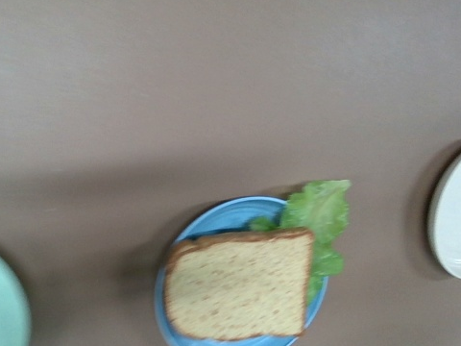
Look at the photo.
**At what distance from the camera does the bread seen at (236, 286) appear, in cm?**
37.3 cm

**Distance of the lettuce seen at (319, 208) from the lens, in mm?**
394 mm

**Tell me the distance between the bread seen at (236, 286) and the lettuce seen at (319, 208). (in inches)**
4.8 in

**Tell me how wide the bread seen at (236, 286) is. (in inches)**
5.8 in

